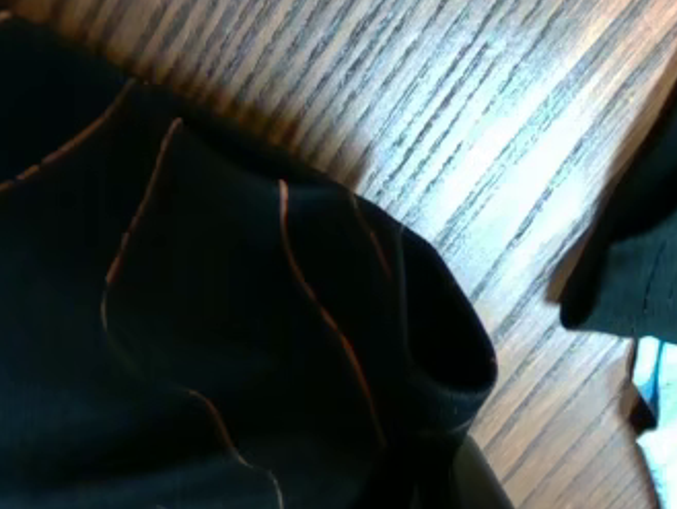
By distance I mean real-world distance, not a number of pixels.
The segment joining the spot at <122, 112> and the spot at <612, 293> has a length of 8.7 cm.
The segment joining the spot at <134, 151> and the spot at <638, 273> has a length of 8.9 cm.
The segment joining the spot at <336, 351> and the spot at <443, 285> has a length of 2.1 cm.
Of the spot at <638, 273> and the spot at <122, 112>, the lower depth value goes to the spot at <122, 112>.
The spot at <612, 293> has a depth from the camera of 11.9 cm.
Seen from the camera, the spot at <196, 435> lies at a depth of 11.9 cm.
The spot at <134, 151> sits 9.3 cm from the camera.
